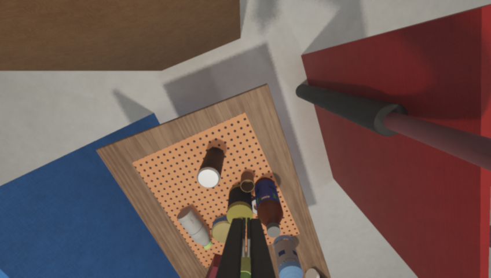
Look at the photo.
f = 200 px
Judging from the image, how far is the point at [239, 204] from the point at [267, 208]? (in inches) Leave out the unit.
3.1
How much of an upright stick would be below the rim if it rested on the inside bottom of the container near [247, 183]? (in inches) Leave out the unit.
1.8
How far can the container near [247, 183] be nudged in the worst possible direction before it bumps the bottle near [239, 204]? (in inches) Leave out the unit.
0.3
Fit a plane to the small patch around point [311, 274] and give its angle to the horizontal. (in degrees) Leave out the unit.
90
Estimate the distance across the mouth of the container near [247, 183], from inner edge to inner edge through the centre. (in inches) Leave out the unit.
1.4
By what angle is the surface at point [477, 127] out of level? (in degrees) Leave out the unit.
89
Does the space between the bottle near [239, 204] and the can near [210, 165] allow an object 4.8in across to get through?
no
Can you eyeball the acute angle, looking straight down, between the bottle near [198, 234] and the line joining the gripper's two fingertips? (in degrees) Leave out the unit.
62
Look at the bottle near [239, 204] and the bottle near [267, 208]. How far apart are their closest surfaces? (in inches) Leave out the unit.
0.5
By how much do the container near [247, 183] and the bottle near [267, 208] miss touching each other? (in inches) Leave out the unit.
0.5
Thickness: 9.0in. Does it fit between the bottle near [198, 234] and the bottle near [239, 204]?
no
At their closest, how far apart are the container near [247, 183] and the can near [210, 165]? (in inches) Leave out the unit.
2.7
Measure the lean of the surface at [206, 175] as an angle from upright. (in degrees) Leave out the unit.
90
